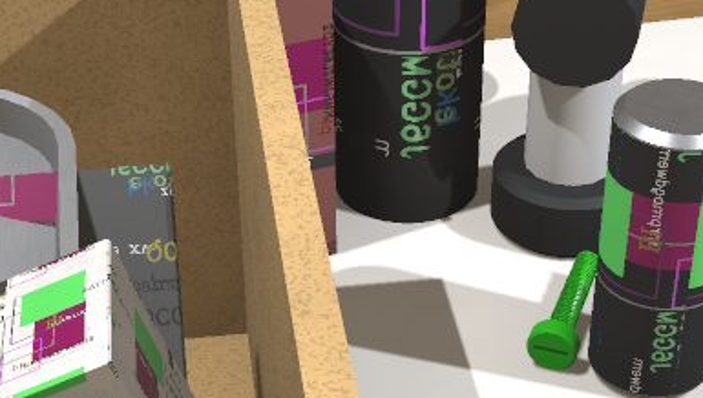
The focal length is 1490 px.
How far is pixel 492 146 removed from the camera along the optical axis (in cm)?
82.7

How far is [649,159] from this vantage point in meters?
0.58

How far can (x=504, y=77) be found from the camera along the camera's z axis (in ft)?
2.93

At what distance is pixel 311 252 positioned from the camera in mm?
368

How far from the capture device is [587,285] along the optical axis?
69.7 cm

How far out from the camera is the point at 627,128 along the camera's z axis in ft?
1.93

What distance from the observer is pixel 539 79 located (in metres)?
0.71

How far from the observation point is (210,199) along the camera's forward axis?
0.64 meters

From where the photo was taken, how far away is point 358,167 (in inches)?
29.86
